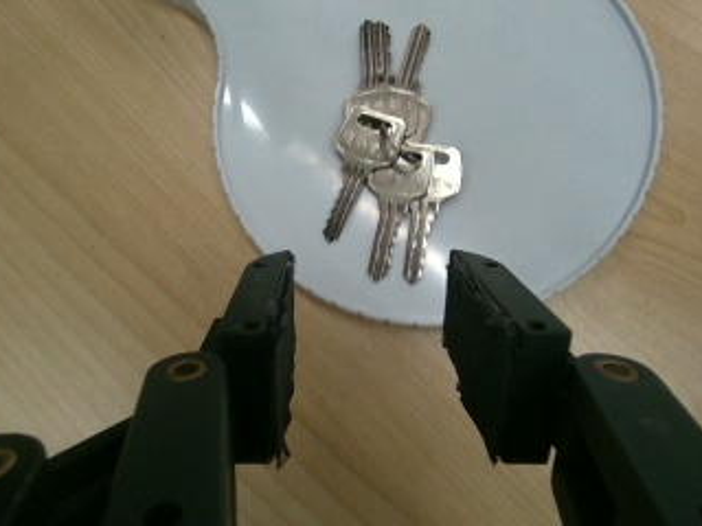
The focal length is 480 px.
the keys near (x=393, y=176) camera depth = 18.2 centimetres
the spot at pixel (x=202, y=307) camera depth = 19.0 centimetres
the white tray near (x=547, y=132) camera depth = 18.2 centimetres
